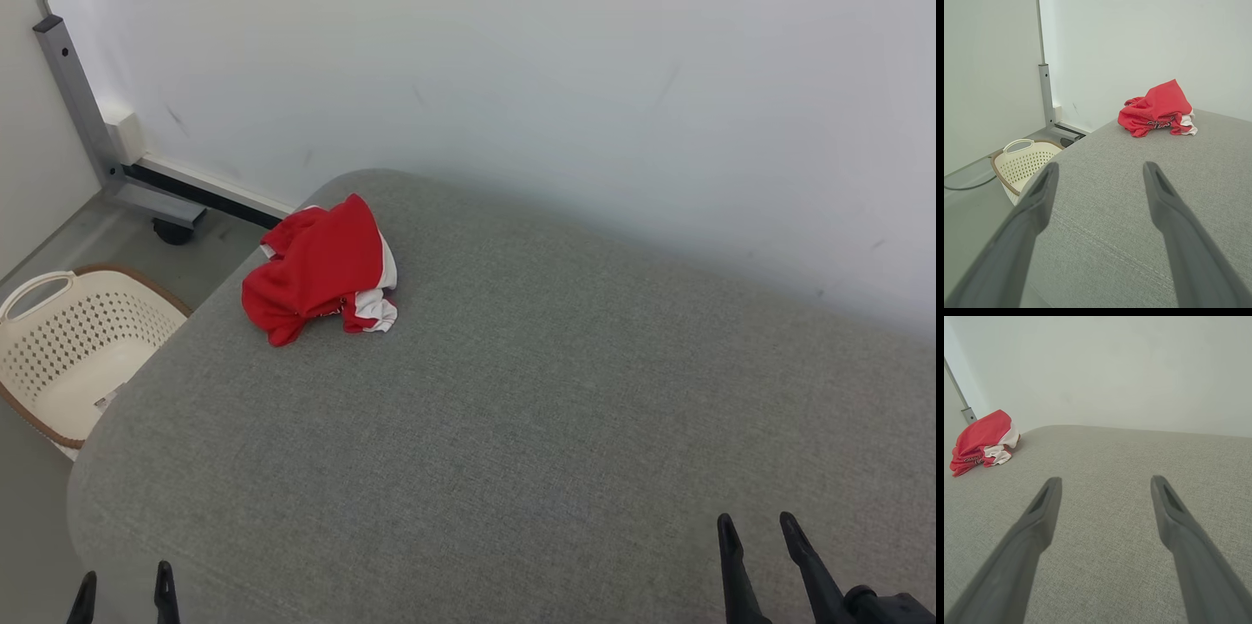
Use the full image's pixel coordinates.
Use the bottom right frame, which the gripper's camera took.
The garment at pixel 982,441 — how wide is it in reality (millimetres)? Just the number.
151
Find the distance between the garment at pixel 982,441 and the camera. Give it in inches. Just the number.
17.1
